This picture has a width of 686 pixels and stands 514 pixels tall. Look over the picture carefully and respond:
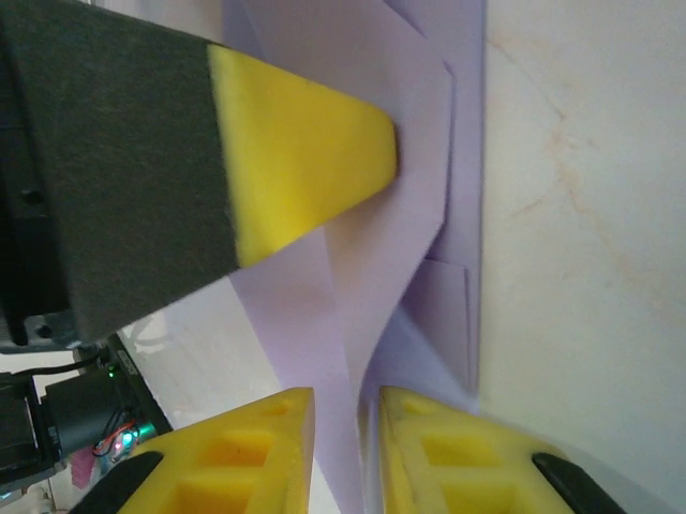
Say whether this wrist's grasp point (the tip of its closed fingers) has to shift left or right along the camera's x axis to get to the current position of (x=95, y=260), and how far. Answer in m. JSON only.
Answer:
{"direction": "left", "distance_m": 0.033}

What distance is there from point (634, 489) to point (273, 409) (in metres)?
0.06

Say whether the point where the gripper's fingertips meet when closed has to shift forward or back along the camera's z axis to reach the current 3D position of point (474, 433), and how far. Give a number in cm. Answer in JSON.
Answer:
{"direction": "back", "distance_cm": 2.3}

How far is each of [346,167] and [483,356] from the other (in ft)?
0.15

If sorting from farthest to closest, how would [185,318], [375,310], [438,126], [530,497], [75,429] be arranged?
[75,429], [185,318], [375,310], [438,126], [530,497]

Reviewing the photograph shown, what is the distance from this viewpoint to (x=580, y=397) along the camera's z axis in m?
0.07

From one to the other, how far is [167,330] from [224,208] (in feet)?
0.76

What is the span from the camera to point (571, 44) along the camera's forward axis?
61 mm

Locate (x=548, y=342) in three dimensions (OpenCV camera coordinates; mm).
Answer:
(36, 15, 73)

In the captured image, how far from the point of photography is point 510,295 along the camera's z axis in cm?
7.7

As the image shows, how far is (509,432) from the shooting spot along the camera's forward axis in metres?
0.07

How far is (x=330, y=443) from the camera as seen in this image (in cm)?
13.3

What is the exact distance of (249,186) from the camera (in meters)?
0.07

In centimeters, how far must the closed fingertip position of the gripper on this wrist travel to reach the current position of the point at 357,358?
2.1

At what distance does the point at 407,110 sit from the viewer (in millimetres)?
87

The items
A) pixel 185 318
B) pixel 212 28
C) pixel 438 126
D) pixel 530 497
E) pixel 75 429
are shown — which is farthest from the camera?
pixel 75 429

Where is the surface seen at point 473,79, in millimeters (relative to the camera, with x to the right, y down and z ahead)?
(23, -31, 74)

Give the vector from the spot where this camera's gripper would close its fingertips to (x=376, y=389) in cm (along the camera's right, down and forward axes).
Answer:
(0.8, 0.1, 1.6)

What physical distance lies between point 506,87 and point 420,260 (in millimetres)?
38

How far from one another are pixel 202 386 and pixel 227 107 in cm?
20.8

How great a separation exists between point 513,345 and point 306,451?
0.144ft

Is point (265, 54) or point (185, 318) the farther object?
point (185, 318)

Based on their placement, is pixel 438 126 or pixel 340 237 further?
pixel 340 237

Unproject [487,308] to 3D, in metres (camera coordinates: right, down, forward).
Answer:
(0.028, 0.010, 0.081)

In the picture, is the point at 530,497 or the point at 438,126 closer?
the point at 530,497

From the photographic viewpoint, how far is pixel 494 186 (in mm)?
75

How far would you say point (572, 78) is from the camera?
0.203 feet
